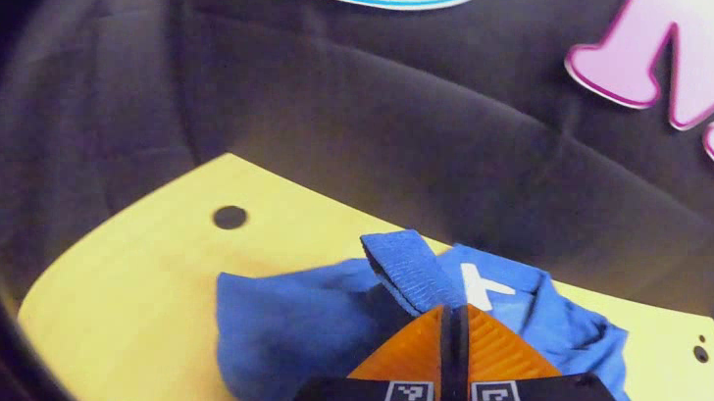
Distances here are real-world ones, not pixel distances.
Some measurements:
> What distance is there between the spot at pixel (x=273, y=216) and the spot at pixel (x=448, y=314)? No need to be exact.
Roughly 14 inches.
> Tell me the distance from the viewpoint to the spot at pixel (x=273, y=216). No need to be exact.
Roughly 18 inches.
> Who's farther from the camera here, the spot at pixel (x=448, y=314) or the spot at pixel (x=533, y=290)?
The spot at pixel (x=533, y=290).
